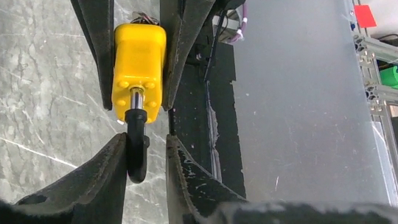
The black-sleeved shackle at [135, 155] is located 0.4 inches from the end effector's fingertips.
